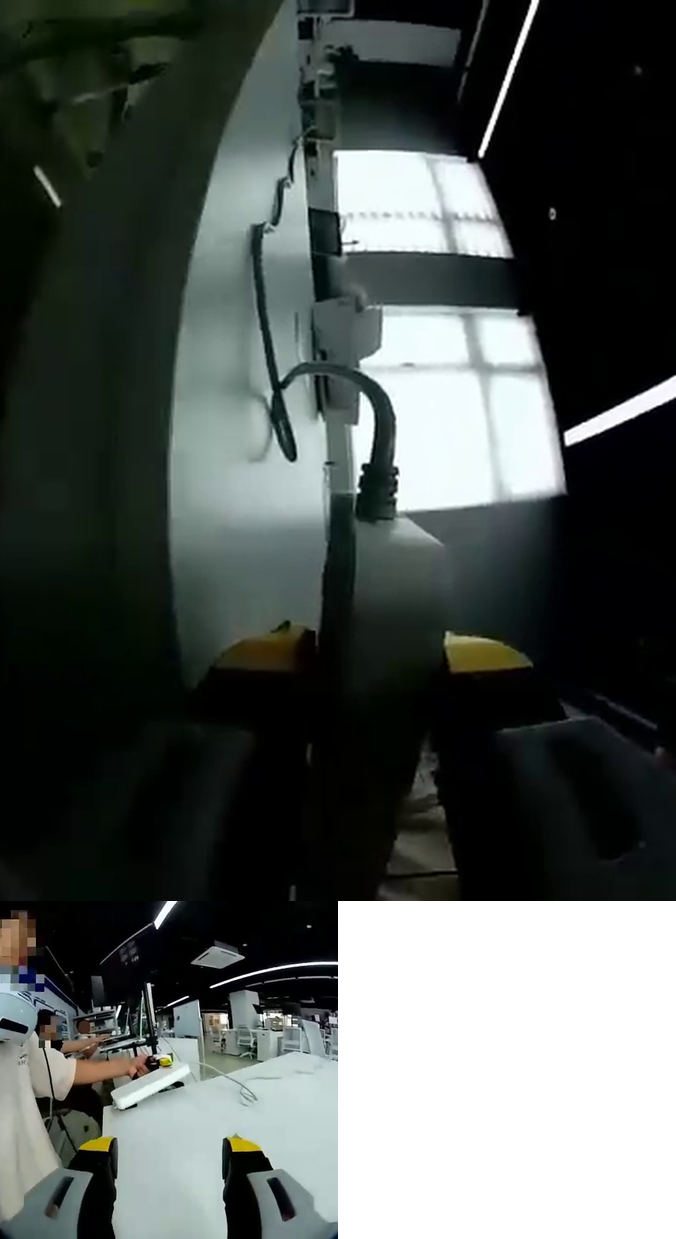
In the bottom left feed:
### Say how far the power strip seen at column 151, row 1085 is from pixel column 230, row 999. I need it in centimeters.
644.2 cm.

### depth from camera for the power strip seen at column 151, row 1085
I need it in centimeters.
34.3 cm.

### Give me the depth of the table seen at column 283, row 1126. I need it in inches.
8.2 in.

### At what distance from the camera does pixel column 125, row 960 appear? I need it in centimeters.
73.2 cm.

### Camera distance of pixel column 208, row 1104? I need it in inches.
13.7 in.

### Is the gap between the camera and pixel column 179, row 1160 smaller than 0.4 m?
Yes.

